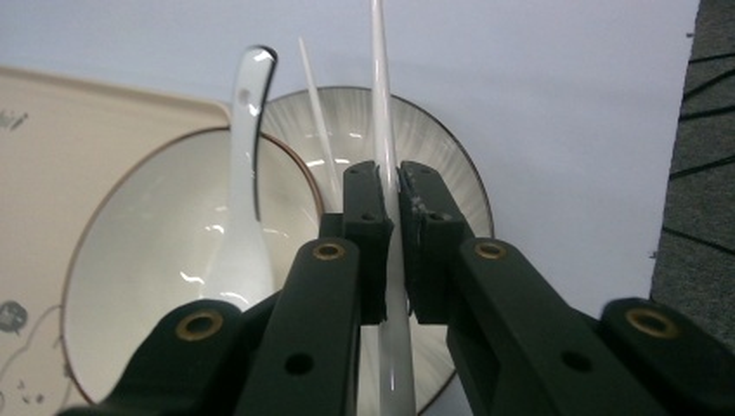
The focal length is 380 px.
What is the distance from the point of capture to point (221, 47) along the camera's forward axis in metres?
0.290

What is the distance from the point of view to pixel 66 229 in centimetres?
26.3

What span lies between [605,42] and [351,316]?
22.2cm

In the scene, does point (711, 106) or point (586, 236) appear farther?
point (711, 106)

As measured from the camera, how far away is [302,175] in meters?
0.143

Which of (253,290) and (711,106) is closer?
(253,290)

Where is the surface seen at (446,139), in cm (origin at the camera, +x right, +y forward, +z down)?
(3.8, 17.9, -3.3)

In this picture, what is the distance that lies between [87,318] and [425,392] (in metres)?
0.140

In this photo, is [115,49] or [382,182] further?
[115,49]

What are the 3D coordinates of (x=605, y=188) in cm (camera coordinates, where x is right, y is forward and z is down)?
(11.4, 17.7, -1.0)

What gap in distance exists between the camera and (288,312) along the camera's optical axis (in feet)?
0.201

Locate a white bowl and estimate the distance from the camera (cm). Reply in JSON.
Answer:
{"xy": [139, 260], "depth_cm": 17.3}

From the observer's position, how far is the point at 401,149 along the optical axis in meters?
0.201

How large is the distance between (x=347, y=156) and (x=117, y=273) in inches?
4.91

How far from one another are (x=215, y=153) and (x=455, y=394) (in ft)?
0.479

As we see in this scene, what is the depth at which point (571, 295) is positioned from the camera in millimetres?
165

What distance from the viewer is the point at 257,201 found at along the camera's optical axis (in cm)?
15.7

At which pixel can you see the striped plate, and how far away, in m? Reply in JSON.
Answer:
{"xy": [449, 163], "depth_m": 0.180}

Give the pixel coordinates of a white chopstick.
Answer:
(378, 96)

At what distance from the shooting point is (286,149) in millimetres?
143

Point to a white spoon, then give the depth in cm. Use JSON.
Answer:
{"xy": [245, 189], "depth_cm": 15.6}
